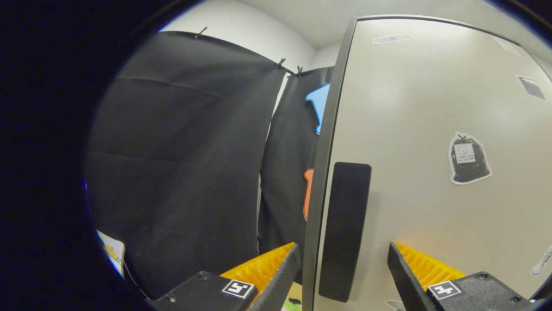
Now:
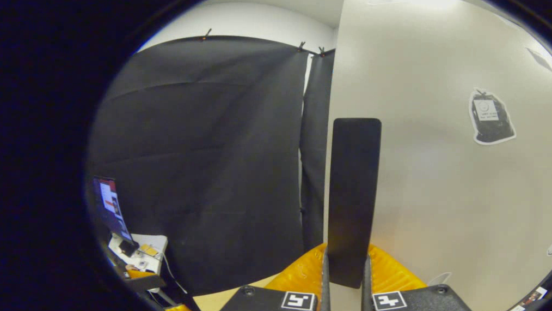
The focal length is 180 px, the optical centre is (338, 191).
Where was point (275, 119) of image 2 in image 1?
[241, 138]
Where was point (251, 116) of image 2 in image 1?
[218, 131]
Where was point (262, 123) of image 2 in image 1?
[227, 140]
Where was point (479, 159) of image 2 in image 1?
[460, 190]
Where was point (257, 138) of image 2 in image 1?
[220, 156]
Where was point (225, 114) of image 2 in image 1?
[193, 125]
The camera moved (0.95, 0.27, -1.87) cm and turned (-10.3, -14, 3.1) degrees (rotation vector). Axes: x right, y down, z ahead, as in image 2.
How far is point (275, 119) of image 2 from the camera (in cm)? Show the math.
Same point in image 1: (241, 138)
Lens distortion: too large to triangulate
Depth ≈ 64.5 cm
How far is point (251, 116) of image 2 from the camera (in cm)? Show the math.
Same point in image 1: (218, 131)
Lens distortion: too large to triangulate
Depth ≈ 62.2 cm
